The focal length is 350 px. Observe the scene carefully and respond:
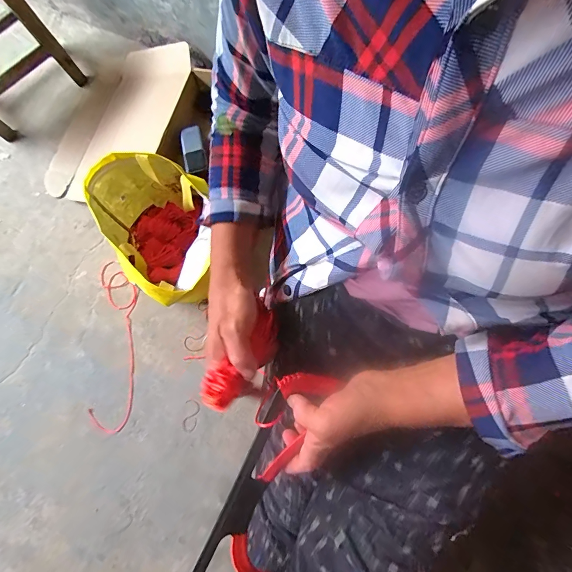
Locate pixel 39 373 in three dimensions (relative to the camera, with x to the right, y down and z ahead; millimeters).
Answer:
(-546, 195, 776)

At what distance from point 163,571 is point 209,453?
21.5cm

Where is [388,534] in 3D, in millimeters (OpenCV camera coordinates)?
(109, 264, 372)

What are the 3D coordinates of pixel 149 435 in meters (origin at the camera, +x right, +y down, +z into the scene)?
(-0.283, 0.310, 0.728)

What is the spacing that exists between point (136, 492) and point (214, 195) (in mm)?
631

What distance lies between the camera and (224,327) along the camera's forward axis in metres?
0.353

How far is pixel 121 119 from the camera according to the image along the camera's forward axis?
0.906 m

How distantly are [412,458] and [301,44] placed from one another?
39.6 centimetres

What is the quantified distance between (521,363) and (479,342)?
1.34 inches

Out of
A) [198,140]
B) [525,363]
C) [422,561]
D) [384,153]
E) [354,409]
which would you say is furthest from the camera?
[198,140]

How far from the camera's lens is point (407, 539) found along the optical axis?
0.366 metres

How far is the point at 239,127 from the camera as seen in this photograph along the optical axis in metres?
0.387

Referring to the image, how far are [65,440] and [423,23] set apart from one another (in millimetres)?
902

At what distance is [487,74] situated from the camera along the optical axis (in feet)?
0.587

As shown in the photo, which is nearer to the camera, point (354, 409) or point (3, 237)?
point (354, 409)

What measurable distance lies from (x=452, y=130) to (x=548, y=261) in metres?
0.112

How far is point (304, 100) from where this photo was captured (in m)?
0.272

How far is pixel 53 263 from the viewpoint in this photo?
848 millimetres

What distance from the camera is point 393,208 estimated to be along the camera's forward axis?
273 mm

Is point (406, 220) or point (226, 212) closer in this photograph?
point (406, 220)

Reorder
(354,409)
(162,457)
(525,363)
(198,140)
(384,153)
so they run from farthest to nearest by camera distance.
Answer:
1. (198,140)
2. (162,457)
3. (354,409)
4. (525,363)
5. (384,153)

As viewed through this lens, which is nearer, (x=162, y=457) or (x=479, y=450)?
(x=479, y=450)

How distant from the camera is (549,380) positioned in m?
0.268
